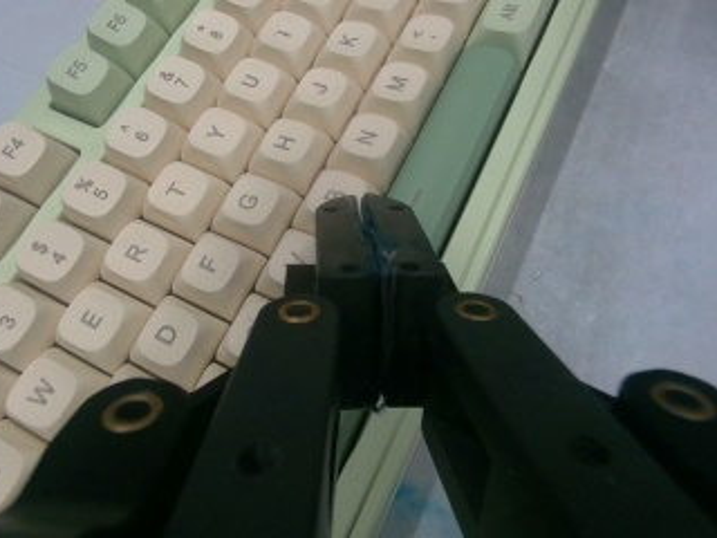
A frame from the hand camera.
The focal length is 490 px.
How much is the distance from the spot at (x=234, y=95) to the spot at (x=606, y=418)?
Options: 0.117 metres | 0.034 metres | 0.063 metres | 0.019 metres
0.117 metres
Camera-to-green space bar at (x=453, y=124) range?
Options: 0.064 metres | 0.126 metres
0.126 metres
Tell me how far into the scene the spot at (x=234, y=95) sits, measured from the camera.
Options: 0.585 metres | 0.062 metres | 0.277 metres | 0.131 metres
0.131 metres
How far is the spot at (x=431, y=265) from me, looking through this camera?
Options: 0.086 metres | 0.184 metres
0.086 metres
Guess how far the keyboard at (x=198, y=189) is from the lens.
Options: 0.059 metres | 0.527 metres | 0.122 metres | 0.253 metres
0.122 metres
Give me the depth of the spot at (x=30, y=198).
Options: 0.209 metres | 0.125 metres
0.125 metres
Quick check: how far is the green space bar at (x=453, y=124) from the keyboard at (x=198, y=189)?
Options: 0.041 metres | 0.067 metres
0.067 metres
